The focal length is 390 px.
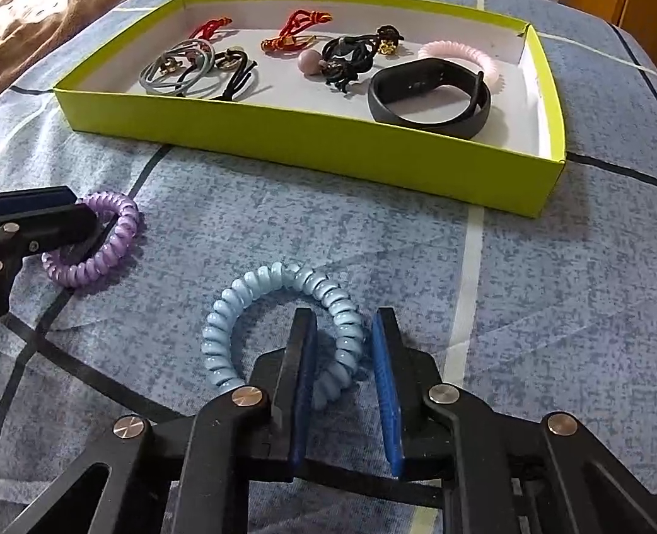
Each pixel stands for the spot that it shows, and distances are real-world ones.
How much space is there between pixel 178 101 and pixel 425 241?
0.122m

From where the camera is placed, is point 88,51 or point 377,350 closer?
point 377,350

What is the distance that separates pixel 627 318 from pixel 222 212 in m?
0.172

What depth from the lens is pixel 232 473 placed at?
6.0 centimetres

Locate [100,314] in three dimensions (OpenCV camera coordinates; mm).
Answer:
(-89, 21, 133)

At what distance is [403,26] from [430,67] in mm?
75

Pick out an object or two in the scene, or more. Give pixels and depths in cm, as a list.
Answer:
- blue coil (243, 299): 13.3 cm
- purple coil (116, 236): 14.4 cm

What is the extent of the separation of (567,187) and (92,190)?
234mm

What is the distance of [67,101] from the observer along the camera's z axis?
0.581 feet

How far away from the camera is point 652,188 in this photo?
5.95 inches

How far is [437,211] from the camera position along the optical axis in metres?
0.153

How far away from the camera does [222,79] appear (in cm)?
21.2

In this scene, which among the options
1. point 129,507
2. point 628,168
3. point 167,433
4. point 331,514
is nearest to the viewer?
point 129,507

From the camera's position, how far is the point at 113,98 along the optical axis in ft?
0.536

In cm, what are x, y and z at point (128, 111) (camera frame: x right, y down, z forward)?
(-10.3, -7.7, 16.8)

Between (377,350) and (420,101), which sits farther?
(420,101)

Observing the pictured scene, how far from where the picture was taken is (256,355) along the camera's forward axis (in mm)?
125

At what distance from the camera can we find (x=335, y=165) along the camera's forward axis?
0.159 meters
